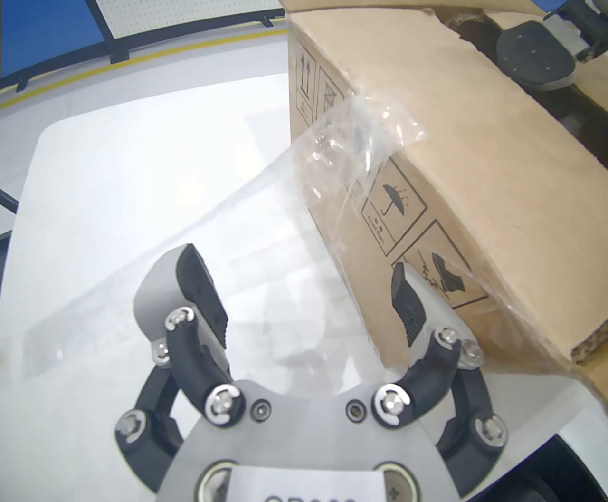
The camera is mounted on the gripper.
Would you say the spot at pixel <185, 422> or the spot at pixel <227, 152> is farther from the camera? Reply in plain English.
The spot at pixel <227, 152> is further away.
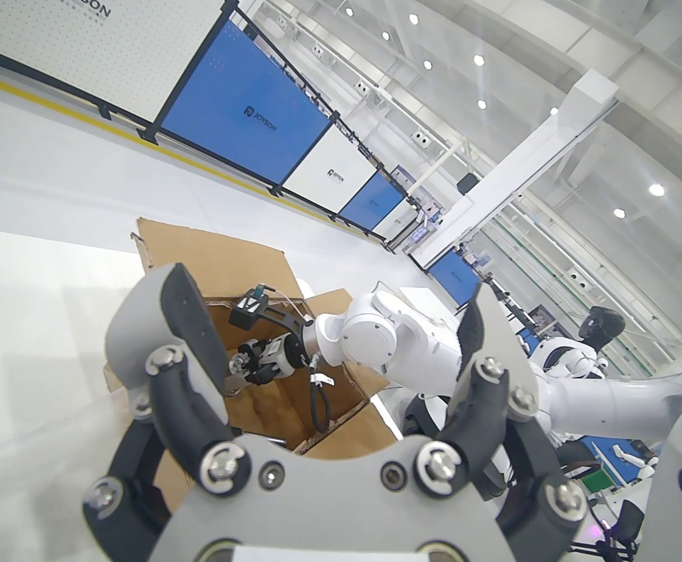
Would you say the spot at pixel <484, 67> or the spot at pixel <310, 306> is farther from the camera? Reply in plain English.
The spot at pixel <484, 67> is further away.
